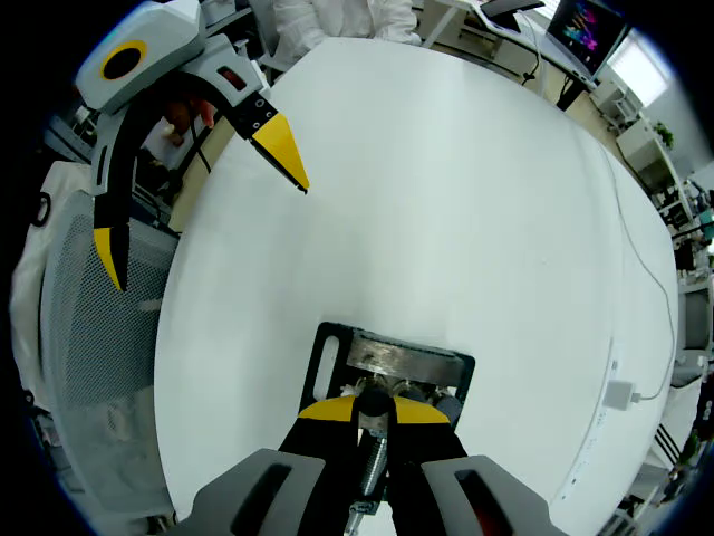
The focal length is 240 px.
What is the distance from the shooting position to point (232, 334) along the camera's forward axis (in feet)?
0.600

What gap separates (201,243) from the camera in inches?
7.65

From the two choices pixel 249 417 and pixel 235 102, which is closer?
pixel 235 102

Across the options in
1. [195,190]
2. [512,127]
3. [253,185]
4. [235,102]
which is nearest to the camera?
[235,102]

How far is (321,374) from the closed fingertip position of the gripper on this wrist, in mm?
70

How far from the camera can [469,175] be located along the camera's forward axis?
0.711ft

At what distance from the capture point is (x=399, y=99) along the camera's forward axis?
23.2 centimetres

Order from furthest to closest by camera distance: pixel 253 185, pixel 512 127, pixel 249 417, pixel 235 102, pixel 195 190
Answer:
pixel 195 190 → pixel 512 127 → pixel 253 185 → pixel 249 417 → pixel 235 102

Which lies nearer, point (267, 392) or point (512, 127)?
point (267, 392)

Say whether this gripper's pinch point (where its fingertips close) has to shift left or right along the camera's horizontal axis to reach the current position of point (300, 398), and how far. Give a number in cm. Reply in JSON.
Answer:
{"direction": "left", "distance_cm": 6.1}

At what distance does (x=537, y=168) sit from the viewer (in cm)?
22.8

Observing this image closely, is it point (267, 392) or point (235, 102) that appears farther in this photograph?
point (267, 392)

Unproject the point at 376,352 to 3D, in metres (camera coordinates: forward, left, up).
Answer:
(0.144, -0.005, -0.043)

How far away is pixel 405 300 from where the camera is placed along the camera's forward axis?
7.63 inches

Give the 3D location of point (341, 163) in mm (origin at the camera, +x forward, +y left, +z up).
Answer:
(212, 26, 119)

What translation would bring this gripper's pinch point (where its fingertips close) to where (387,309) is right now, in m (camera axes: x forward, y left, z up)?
(0.067, -0.012, 0.041)

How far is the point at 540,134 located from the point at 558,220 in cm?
16.3

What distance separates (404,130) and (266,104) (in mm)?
179

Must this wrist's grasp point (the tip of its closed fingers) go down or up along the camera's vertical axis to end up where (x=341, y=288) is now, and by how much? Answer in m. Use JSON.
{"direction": "up", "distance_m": 0.058}

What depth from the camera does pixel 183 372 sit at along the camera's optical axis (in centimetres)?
17.4

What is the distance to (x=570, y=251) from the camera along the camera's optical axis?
21.1 cm

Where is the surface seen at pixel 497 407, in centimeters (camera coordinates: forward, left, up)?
(18.2, -12.5, -11.9)

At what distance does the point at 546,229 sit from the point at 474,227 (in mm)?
105

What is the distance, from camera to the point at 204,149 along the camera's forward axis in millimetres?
964

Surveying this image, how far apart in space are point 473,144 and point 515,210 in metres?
0.093

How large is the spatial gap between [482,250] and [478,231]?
0.76 inches

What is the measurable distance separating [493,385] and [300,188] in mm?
225
